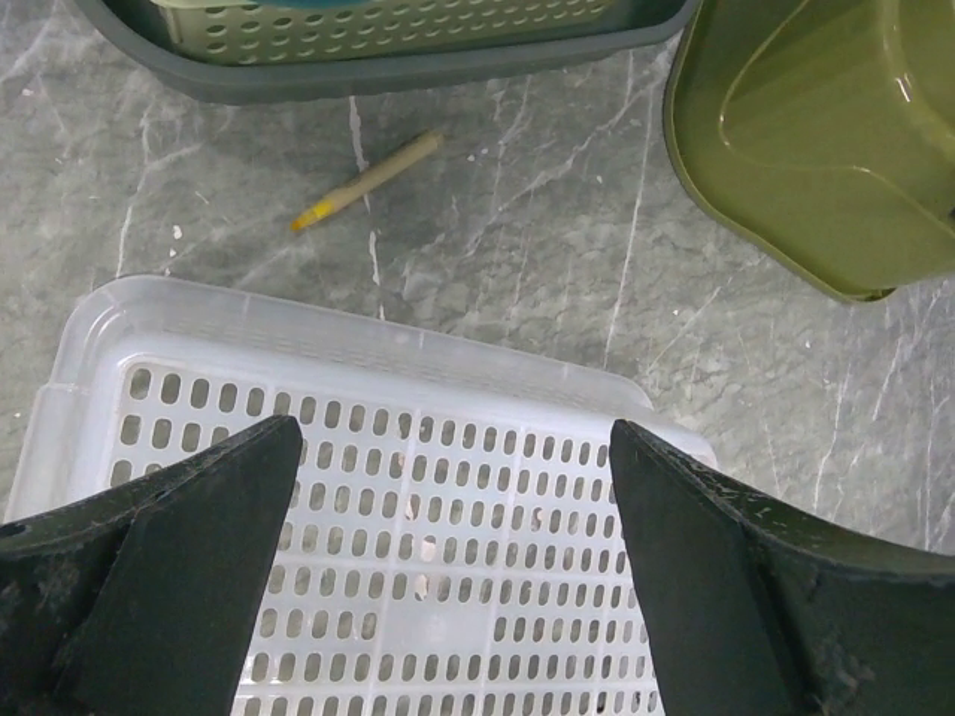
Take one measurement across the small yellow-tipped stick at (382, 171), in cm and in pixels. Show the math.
Physical size ≈ 10.6 cm
Edge pixels: (291, 228), (442, 134)
Size in pixels = √((442 − 291)² + (228 − 134)²) = 178 px
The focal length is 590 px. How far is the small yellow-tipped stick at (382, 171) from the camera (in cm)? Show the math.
Depth = focal length × physical size / size in pixels = 590 × 10.6 / 178 = 35.1 cm
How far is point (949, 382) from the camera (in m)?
0.53
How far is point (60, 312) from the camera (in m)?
0.28
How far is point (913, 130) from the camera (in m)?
0.30
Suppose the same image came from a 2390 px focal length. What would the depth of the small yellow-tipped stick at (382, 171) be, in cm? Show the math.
Depth = focal length × physical size / size in pixels = 2390 × 10.6 / 178 = 142.3 cm
